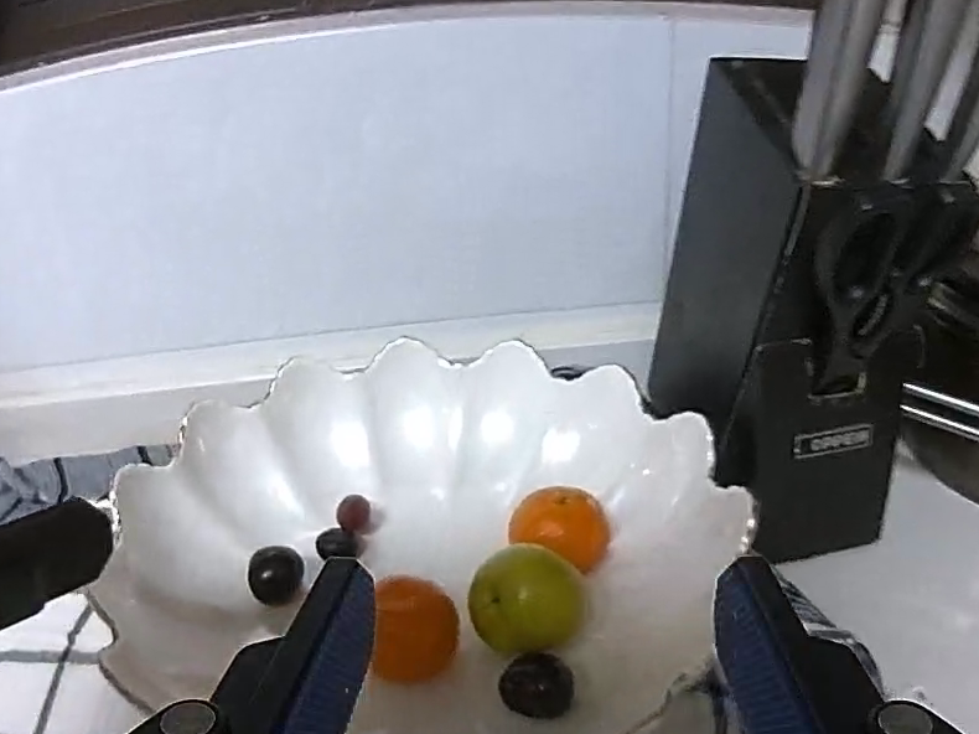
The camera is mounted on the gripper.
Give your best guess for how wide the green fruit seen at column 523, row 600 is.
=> Around 4.9 centimeters
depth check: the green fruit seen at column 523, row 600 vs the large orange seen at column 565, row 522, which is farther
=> The large orange
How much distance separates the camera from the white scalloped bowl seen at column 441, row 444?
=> Around 42.1 centimeters
